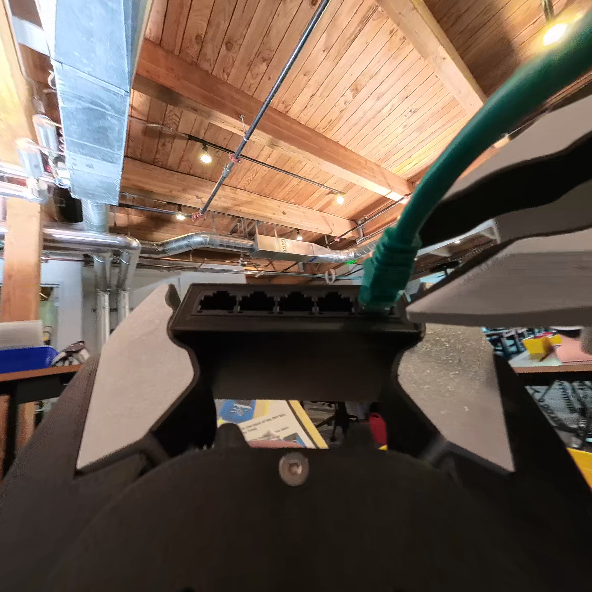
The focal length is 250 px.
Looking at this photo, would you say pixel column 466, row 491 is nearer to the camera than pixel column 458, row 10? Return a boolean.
True
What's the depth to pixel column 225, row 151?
9.5 ft.
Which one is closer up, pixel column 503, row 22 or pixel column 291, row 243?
Pixel column 503, row 22.
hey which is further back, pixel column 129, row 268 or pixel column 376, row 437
Pixel column 129, row 268.
